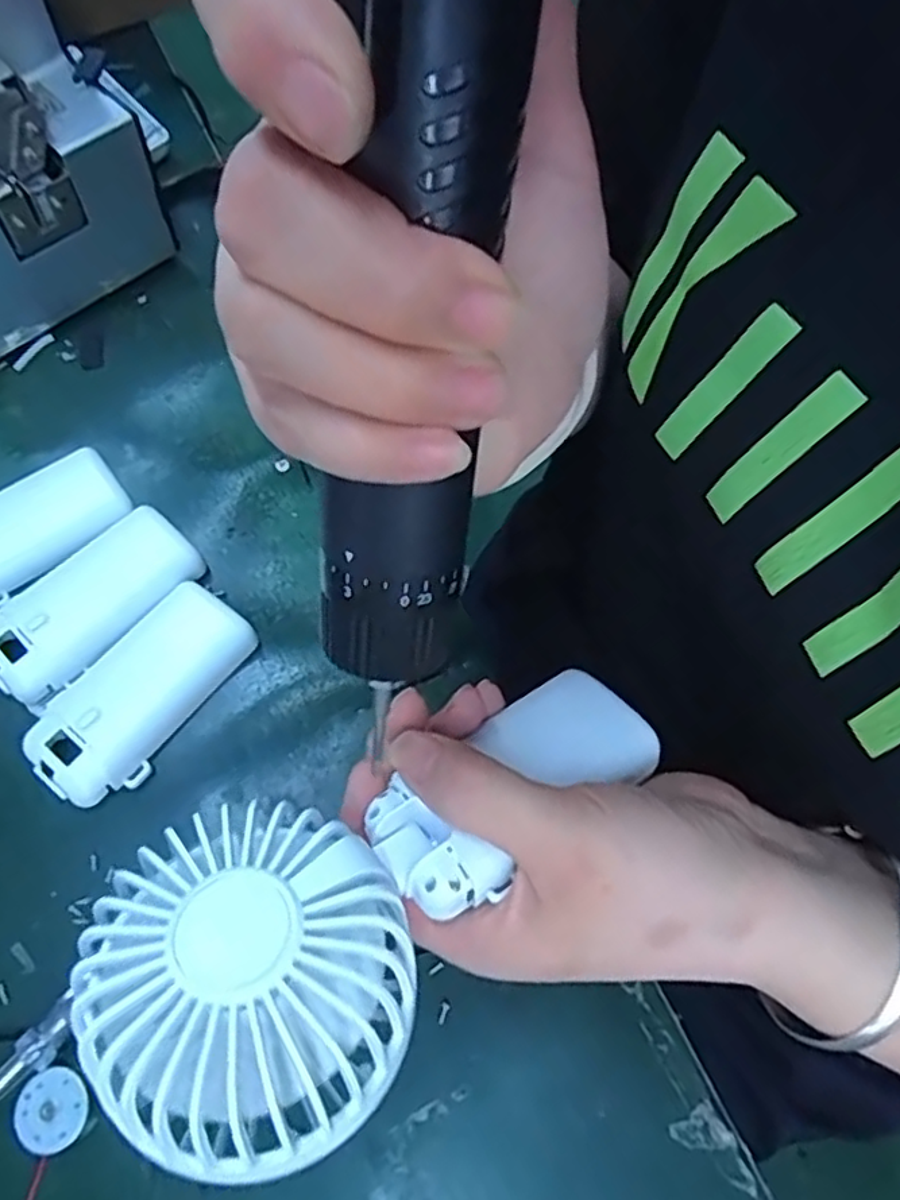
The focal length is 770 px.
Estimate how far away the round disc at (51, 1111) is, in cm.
25.3
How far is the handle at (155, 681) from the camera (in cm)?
30.9
